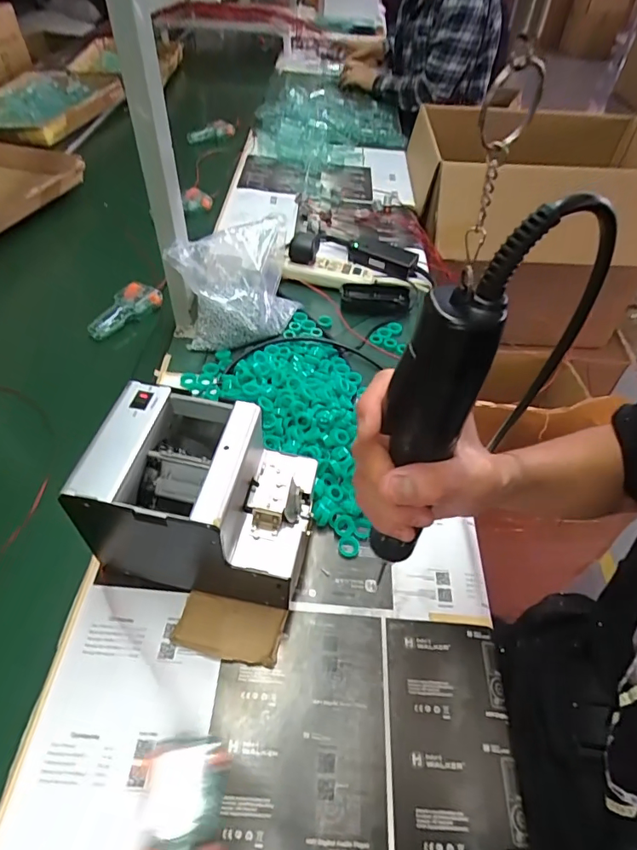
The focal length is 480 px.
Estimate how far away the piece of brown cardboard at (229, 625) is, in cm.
44.7
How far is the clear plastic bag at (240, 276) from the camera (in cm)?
70.0
